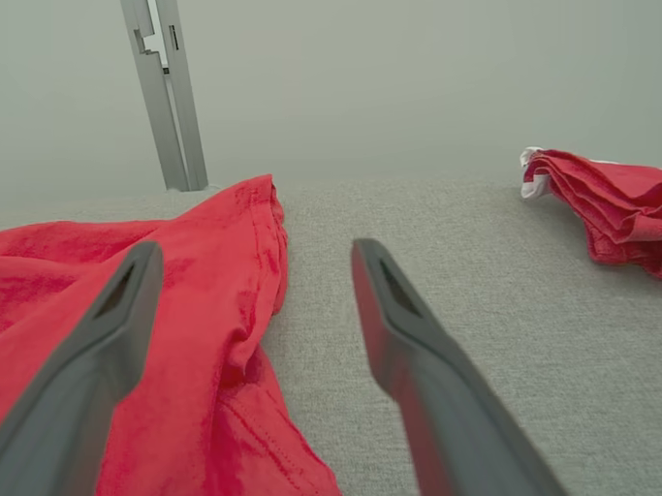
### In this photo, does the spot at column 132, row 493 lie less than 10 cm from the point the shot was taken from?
no

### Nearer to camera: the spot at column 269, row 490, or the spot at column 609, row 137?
the spot at column 269, row 490

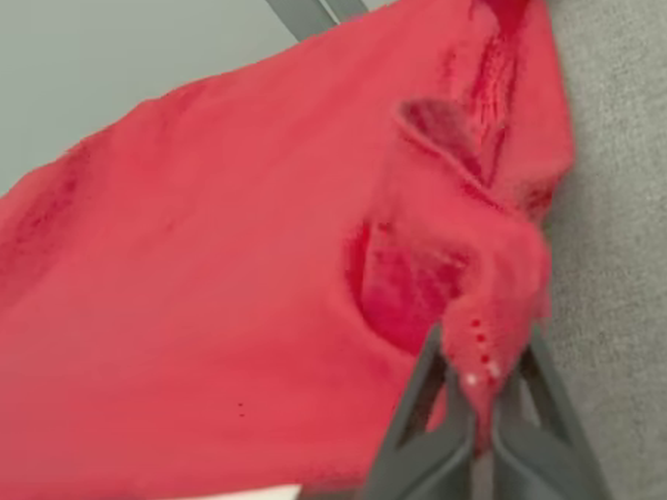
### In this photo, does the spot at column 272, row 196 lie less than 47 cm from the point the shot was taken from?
yes

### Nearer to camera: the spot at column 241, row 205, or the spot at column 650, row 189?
the spot at column 650, row 189

